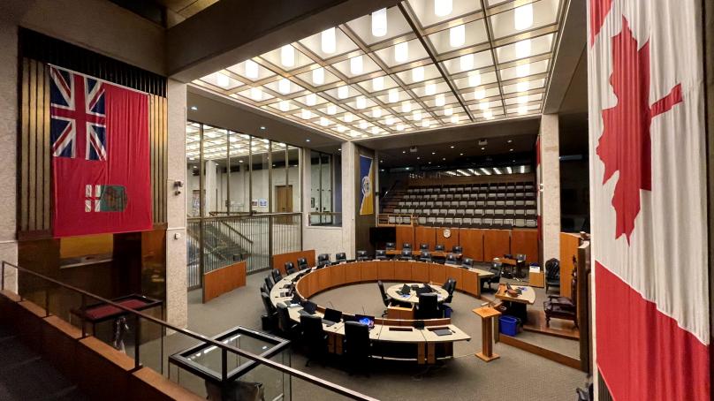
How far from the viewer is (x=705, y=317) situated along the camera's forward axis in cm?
118

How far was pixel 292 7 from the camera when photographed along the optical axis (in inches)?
183

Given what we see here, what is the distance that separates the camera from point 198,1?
21.3ft

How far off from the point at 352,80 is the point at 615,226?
22.3ft

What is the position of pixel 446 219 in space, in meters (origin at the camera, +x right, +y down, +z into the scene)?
(4.88, 1.03, 15.99)

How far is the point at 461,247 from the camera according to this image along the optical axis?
562 inches

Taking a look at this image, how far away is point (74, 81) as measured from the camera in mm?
5230

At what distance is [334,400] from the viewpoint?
4.51 metres

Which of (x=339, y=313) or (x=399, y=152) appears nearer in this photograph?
(x=339, y=313)

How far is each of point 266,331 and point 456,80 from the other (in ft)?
26.2

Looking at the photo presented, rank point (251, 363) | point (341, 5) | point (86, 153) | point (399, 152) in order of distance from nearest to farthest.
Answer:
point (251, 363), point (341, 5), point (86, 153), point (399, 152)

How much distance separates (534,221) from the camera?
1405 cm

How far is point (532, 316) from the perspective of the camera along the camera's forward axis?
7.60 m

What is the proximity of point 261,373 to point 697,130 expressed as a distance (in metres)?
3.81

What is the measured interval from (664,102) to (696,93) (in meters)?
0.22

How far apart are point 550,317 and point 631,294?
6.47 metres

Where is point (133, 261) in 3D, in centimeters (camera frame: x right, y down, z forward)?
(-484, 133, 638)

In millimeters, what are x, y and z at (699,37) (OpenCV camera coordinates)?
(1383, -658, 1188)

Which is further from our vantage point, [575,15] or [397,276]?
[397,276]

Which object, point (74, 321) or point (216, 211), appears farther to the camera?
point (216, 211)

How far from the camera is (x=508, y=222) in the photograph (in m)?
14.7

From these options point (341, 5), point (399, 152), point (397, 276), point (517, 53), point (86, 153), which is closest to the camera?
point (341, 5)

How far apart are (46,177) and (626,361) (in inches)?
303
